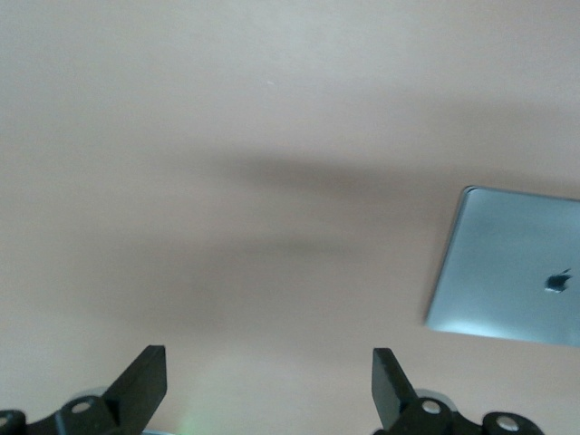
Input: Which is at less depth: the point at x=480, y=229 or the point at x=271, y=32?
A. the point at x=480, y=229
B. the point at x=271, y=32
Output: B. the point at x=271, y=32
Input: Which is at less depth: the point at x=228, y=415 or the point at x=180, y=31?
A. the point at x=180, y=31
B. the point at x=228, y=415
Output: A. the point at x=180, y=31
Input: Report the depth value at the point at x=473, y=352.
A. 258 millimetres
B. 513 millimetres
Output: B. 513 millimetres
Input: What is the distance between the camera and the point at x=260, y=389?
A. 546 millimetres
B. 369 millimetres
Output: A. 546 millimetres
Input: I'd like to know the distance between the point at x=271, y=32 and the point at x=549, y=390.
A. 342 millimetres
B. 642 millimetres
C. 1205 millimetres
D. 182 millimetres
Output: B. 642 millimetres
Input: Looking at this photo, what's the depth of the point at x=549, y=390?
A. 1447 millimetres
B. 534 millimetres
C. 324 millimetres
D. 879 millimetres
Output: B. 534 millimetres
